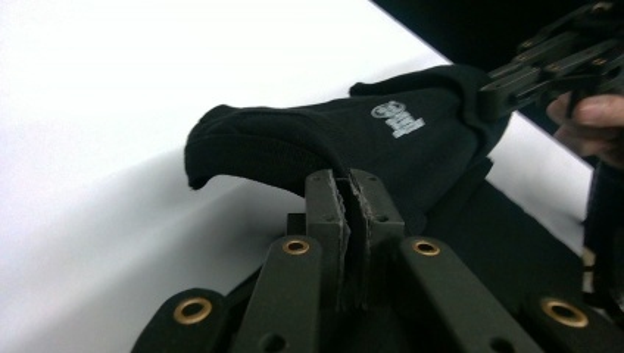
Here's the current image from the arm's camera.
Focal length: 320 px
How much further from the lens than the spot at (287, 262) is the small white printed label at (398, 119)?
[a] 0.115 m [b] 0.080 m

a

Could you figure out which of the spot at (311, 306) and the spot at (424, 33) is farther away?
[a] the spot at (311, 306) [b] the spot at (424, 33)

b

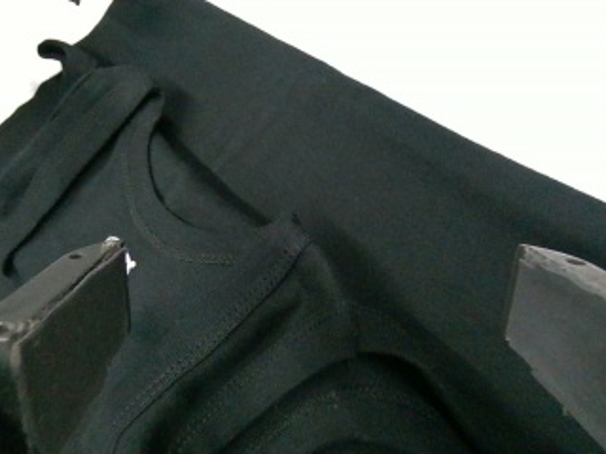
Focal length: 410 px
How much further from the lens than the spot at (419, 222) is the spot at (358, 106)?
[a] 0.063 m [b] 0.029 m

b

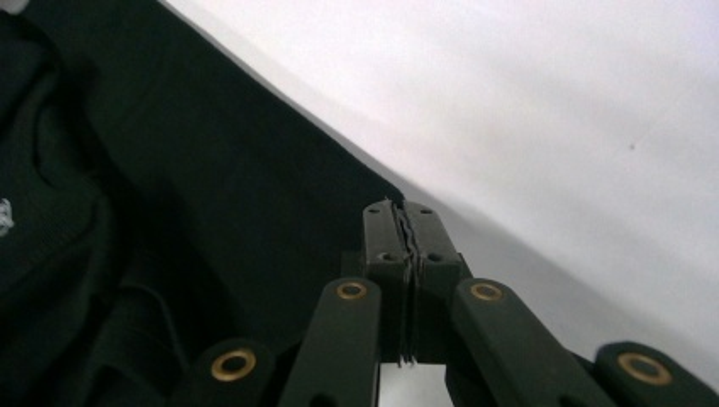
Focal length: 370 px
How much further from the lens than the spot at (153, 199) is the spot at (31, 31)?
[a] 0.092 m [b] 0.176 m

a

